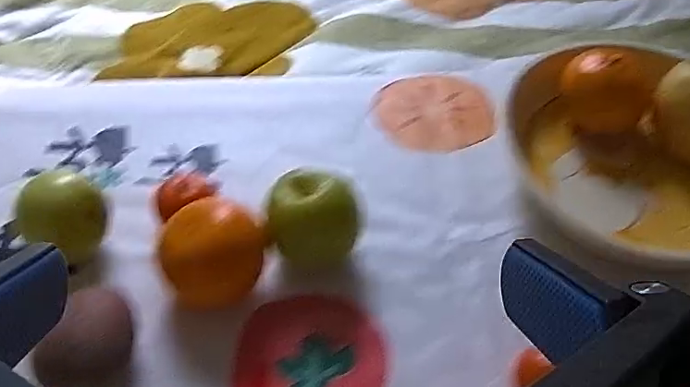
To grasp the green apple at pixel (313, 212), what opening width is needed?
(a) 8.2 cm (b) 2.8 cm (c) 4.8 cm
c
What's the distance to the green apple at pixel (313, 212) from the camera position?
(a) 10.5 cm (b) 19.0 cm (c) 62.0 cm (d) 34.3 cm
d
